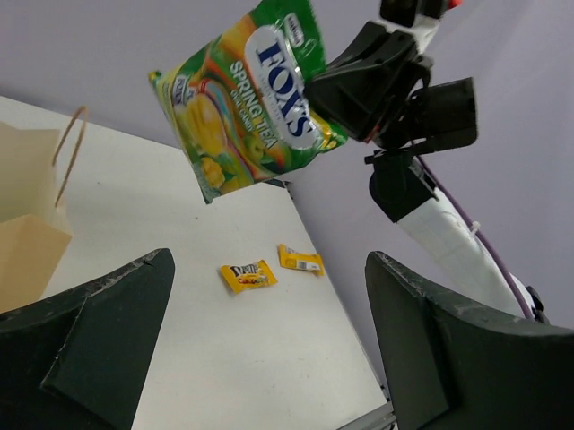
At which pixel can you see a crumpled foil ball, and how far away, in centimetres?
not in the image
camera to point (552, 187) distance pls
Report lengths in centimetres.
about 69.9 cm
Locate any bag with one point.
(27, 236)
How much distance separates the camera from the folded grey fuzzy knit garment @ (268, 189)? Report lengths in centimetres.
not in the image
